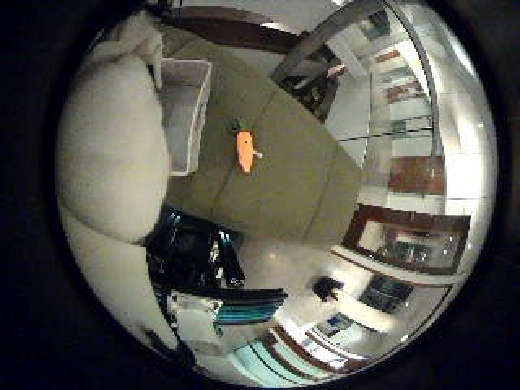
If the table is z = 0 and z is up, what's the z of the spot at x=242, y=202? 0.0 inches
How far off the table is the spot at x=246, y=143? 2.3 inches
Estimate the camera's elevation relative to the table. 19.9 inches
